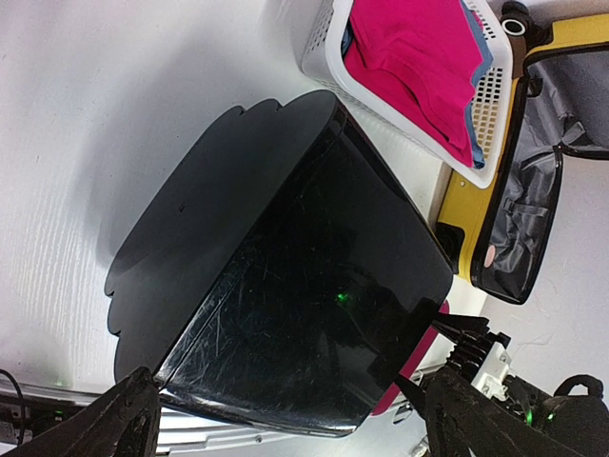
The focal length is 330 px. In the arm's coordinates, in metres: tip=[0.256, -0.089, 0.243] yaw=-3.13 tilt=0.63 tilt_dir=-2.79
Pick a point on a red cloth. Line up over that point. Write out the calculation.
Red cloth: at (413, 54)
Going straight down, the gripper lands at: (224, 320)
Gap right in the image ≈ 0.237 m
Gap up in the image ≈ 0.171 m
Image right, in the arm's axes = (cos(yaw), sin(yaw)) = (cos(-3.13), sin(-3.13)) = (-1.000, -0.012)
Image up, in the arm's axes = (-sin(yaw), cos(yaw)) = (0.012, -1.000)
Move = gap right × image right + gap up × image up = 0.237 × (-1.000, -0.012) + 0.171 × (0.012, -1.000) = (-0.235, -0.174) m
New position = tip + move = (0.256, -0.089) + (-0.235, -0.174) = (0.021, -0.263) m
Length of the move = √((-0.235)² + (-0.174)²) = 0.292 m
Lined up already (within 0.02 m)? 0.292 ≥ 0.02, so no
